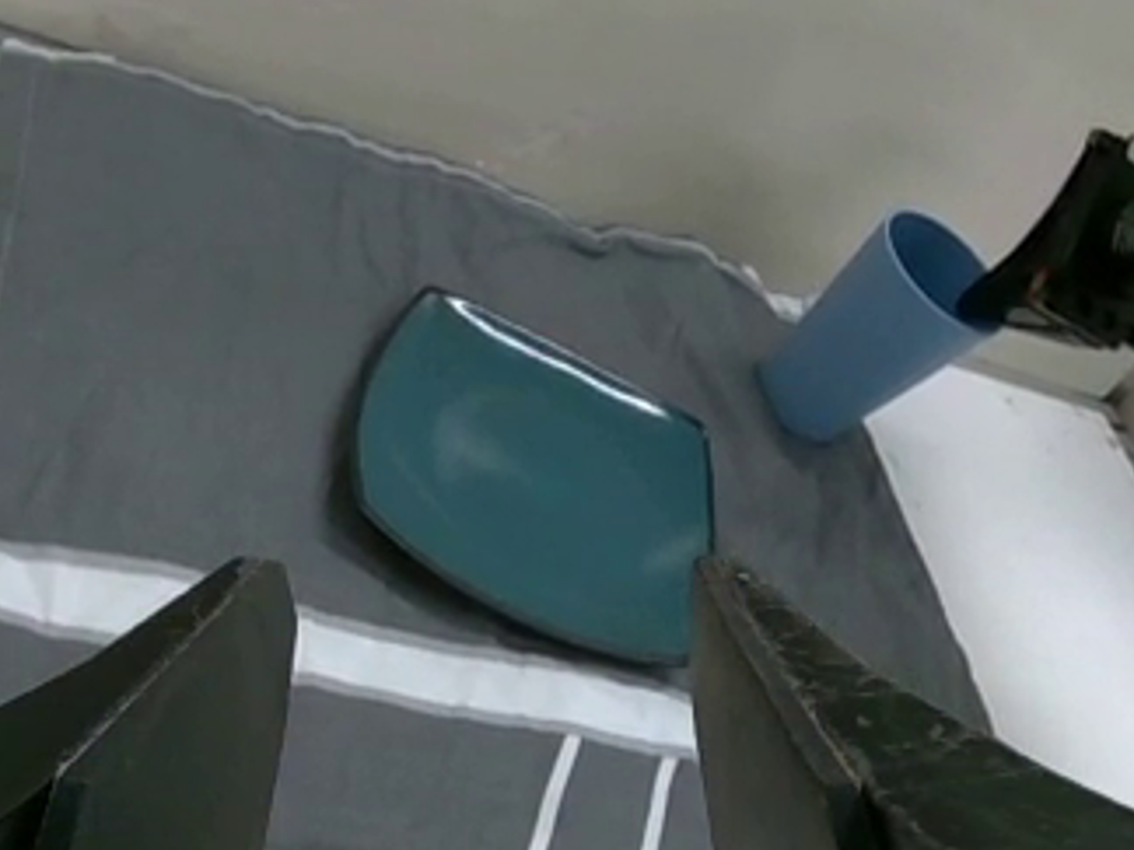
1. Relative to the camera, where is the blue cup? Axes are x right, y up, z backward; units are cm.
18.5, 5.7, -73.2
